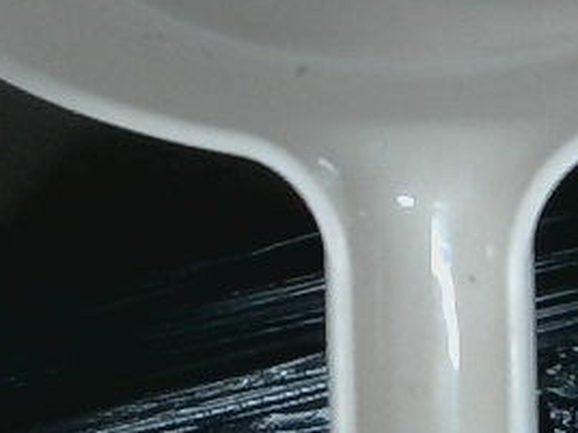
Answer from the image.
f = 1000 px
How far is pixel <313, 7> from where the picture was taken? Tell me briefly.
Answer: The z-distance from the camera to pixel <313, 7> is 19.4 cm.
Compute the depth difference, pixel <298, 397> minus pixel <326, 106>. Tell me briefly.
Answer: From the viewpoint, pixel <298, 397> is farther than pixel <326, 106> by approximately 7.5 cm.
Work out how far pixel <229, 100> is from the camera's viewpoint. Tell me briefly.
Answer: Pixel <229, 100> is at a depth of 16.9 cm.
From where the camera is, is pixel <503, 46> the more distant one compared to pixel <197, 324>? Answer yes or no.
Answer: no
Depth reading at pixel <197, 74>? Tell me briefly.
Answer: Measured from the camera, pixel <197, 74> is 17.9 cm away.
